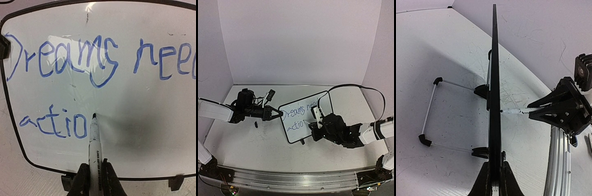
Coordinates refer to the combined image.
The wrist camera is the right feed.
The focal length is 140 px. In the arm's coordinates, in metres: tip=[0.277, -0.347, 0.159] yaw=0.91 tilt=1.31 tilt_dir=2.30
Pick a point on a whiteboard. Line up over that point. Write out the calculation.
Whiteboard: pixel (494, 81)
Where the gripper would land: (444, 185)
Gap right in the image ≈ -0.027 m (measured parallel to the ground, though from here the point appears right of the landing spot)
Gap up in the image ≈ 0.040 m
Image right, in the arm's axes = (cos(yaw), sin(yaw)) = (cos(0.91), sin(0.91)) = (0.614, 0.790)
Image up, in the arm's axes = (-sin(yaw), cos(yaw)) = (-0.790, 0.614)
Move = gap right × image right + gap up × image up = -0.027 × (0.614, 0.790) + 0.040 × (-0.790, 0.614) = (-0.048, 0.003) m
New position = tip + move = (0.277, -0.347) + (-0.048, 0.003) = (0.229, -0.344) m
Length of the move = √((-0.048)² + 0.003²) = 0.048 m
Already lined up (within 0.02 m)? 0.048 ≥ 0.02, so no
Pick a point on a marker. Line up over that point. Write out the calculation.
Marker: pixel (513, 110)
Where the gripper would land: (444, 185)
Gap right in the image ≈ 0.053 m
Gap up in the image ≈ 0.103 m
Image right, in the arm's axes = (cos(yaw), sin(yaw)) = (cos(0.91), sin(0.91)) = (0.614, 0.790)
Image up, in the arm's axes = (-sin(yaw), cos(yaw)) = (-0.790, 0.614)
Move = gap right × image right + gap up × image up = 0.053 × (0.614, 0.790) + 0.103 × (-0.790, 0.614) = (-0.049, 0.105) m
New position = tip + move = (0.277, -0.347) + (-0.049, 0.105) = (0.228, -0.242) m
Length of the move = √((-0.049)² + 0.105²) = 0.116 m
Already lined up (within 0.02 m)? 0.116 ≥ 0.02, so no
